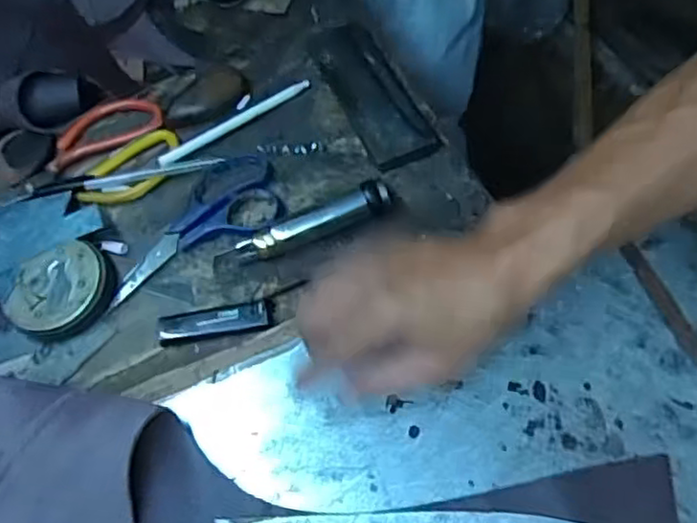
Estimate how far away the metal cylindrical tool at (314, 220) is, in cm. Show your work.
Edges: (216, 270), (389, 188)
Real size parallel to the image plane ≈ 14.4 cm
Size in pixels = √((389 − 216)² + (270 − 188)²) = 191 px
Focal length ≈ 670 px
Distance = focal length × real size / size in pixels = 670 × 14.4 / 191 = 50.5 cm
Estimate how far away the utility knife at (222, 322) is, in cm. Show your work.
Edges: (157, 332), (273, 312)
Real size parallel to the image plane ≈ 8.6 cm
Size in pixels = √((273 − 157)² + (332 − 312)²) = 118 px
Distance = focal length × real size / size in pixels = 670 × 8.6 / 118 = 48.8 cm
